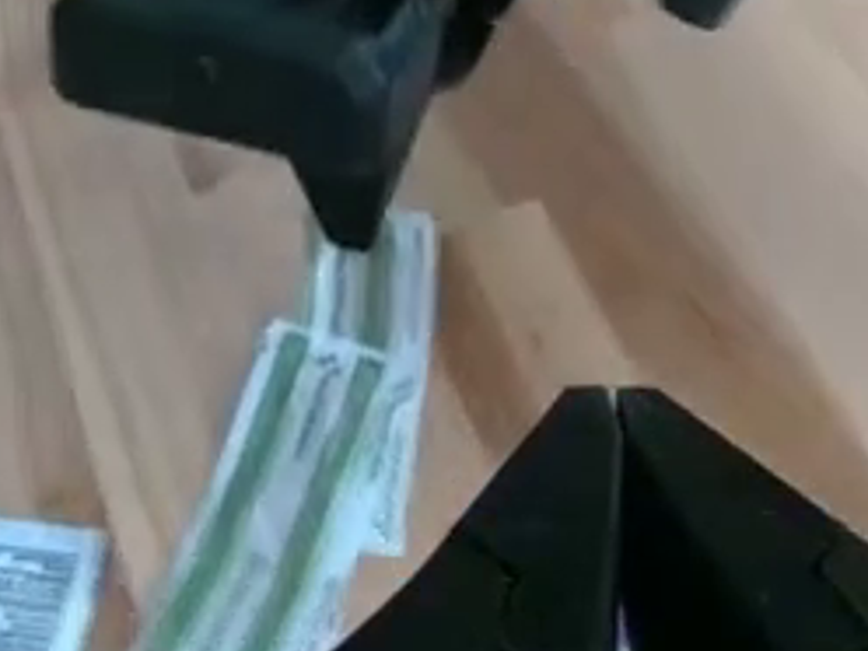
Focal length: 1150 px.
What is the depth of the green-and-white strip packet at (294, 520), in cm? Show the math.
True span: about 3.9 cm
Edges: (212, 488), (362, 548)
Apparent span = sqrt((362 - 212)^2 + (548 - 488)^2) = 162 px
Distance from the camera = focal length * true span / apparent span = 1150 * 3.9 / 162 = 27.7 cm
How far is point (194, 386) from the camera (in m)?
0.290
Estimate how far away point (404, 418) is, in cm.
28.6
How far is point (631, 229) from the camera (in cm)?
31.5
